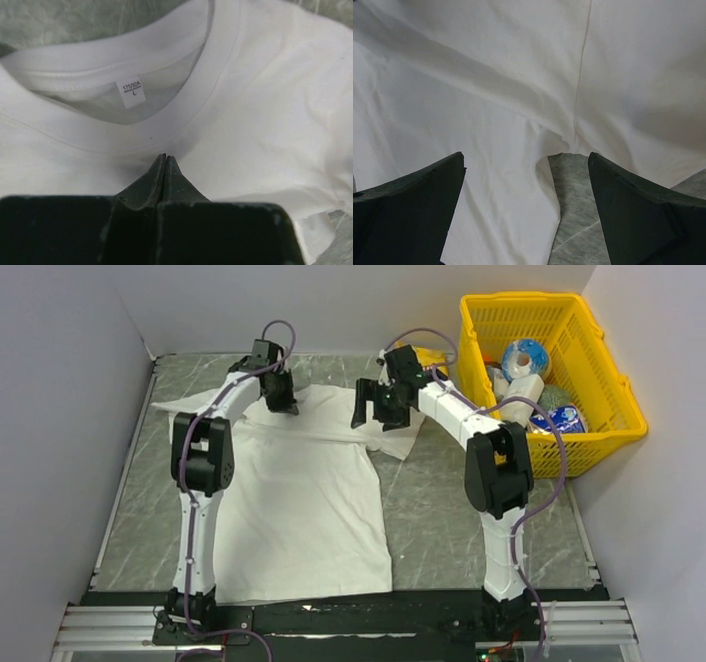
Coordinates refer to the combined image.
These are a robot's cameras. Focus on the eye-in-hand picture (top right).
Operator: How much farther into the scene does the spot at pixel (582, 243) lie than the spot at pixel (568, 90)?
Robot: 0.071 m
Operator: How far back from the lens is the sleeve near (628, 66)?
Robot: 0.169 m
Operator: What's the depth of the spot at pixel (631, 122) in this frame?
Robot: 0.176 m
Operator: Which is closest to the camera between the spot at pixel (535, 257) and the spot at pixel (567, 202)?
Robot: the spot at pixel (567, 202)
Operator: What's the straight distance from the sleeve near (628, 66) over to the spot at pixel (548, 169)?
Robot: 0.129 m
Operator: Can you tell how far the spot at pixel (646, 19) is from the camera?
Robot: 0.154 m
